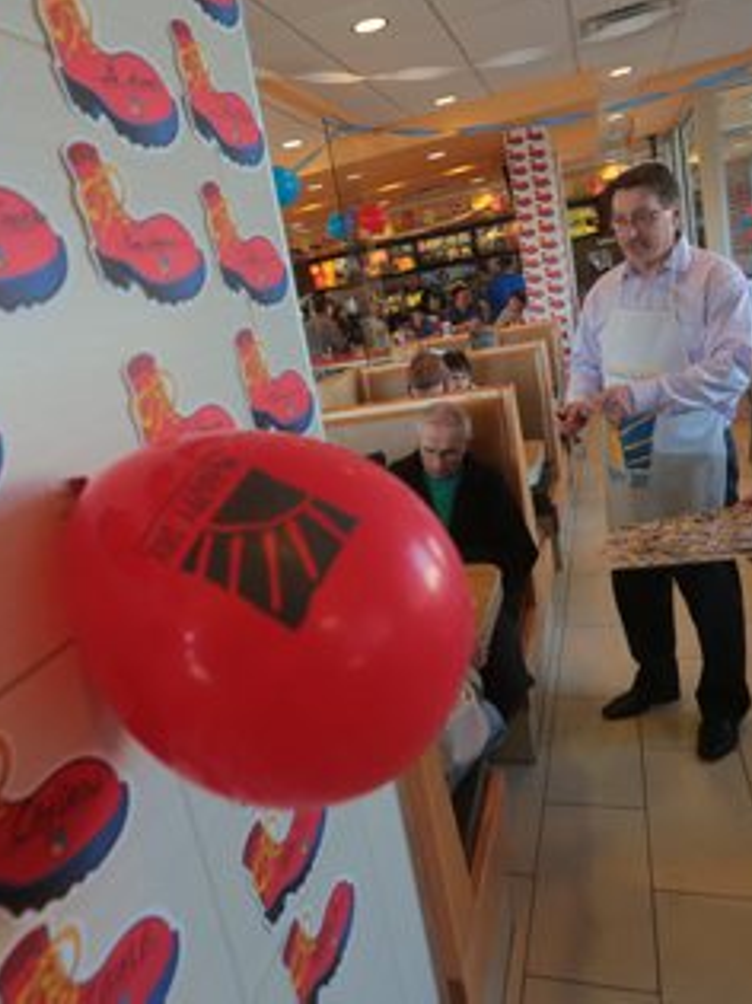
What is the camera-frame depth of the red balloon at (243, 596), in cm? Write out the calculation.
Edges: (68, 617), (474, 617)
Real size across the view ≈ 27.0 cm
Apparent size = 474 - 68 = 406 px
Focal length ≈ 760 px
Depth = focal length · real size / apparent size = 760 · 27.0 / 406 = 50.5 cm
